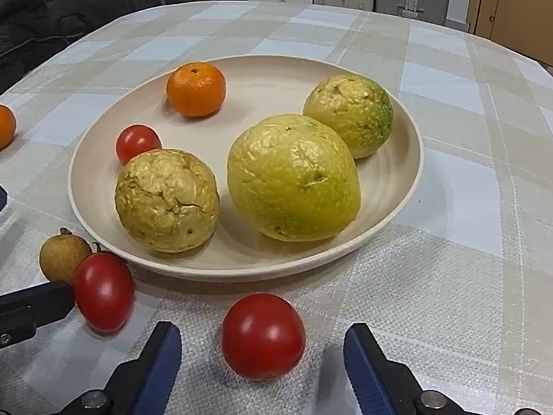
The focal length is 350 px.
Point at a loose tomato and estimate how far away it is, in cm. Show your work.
Pixel: (263, 336)
Edge pixels: (256, 293), (269, 380)
Size in the image = √((269 - 256)² + (380 - 293)²) = 88 px
Actual size ≈ 3.0 cm
Distance from the camera = focal length · actual size / size in the image = 350 · 3.0 / 88 = 11.9 cm
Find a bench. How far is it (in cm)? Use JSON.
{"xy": [502, 308], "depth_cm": 13.6}
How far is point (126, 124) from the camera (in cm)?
21.7
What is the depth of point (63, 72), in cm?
35.4
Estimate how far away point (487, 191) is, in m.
0.18
